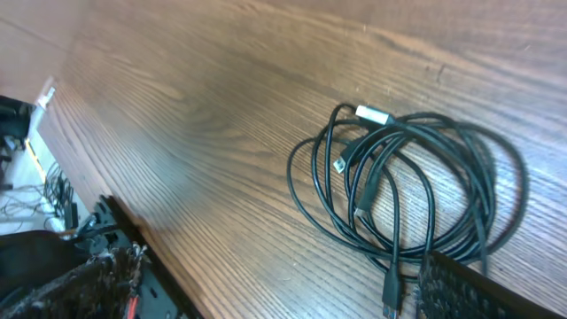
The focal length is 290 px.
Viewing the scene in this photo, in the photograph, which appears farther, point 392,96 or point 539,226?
point 392,96

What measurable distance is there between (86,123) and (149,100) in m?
0.201

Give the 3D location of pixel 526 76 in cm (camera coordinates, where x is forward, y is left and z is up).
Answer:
(21.7, -18.8, 6.2)

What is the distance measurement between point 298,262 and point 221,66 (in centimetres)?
27.3

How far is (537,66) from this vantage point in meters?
0.215

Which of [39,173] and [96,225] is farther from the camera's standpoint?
[39,173]

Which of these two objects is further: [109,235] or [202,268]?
[109,235]

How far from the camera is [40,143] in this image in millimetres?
2900

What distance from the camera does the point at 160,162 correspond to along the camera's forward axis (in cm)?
42.5

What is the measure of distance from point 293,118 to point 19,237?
29.7 cm

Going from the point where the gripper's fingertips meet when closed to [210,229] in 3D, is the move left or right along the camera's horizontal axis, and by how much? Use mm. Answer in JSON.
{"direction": "left", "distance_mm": 86}

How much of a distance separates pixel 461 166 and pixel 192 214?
0.303m

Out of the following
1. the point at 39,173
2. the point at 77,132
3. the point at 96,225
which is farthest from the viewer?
the point at 39,173

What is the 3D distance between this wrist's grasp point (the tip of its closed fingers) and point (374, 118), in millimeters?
184

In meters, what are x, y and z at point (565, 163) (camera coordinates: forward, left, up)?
(0.197, -0.197, -0.004)

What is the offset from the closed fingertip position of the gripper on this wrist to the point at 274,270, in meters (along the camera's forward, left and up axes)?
(0.202, 0.007, -0.082)

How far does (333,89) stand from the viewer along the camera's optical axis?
0.300 meters

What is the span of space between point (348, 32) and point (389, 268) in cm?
23.5

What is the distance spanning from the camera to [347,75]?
0.295 metres

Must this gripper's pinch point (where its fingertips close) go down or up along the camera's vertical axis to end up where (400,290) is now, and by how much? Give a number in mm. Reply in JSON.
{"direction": "down", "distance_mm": 72}

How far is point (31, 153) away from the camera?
2.970 meters

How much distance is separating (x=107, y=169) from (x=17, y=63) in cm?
38.6

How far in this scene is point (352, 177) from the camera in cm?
27.3

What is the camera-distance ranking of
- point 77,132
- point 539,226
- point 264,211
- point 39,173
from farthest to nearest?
1. point 39,173
2. point 77,132
3. point 264,211
4. point 539,226

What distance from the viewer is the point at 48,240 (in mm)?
290

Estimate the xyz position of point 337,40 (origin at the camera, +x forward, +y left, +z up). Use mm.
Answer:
(308, -61, 126)

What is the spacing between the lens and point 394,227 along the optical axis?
0.241 m
